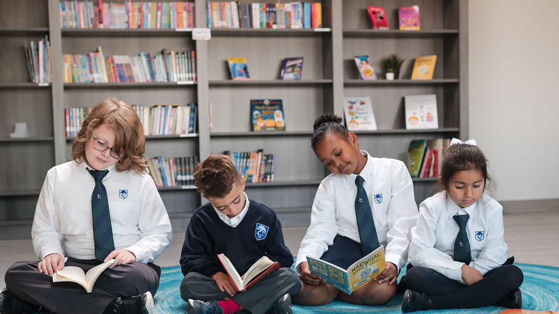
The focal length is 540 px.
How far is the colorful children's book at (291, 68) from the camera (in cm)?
438.7
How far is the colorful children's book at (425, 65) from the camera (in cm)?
452.7
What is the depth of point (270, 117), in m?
4.418
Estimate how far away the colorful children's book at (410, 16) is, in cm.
449.6
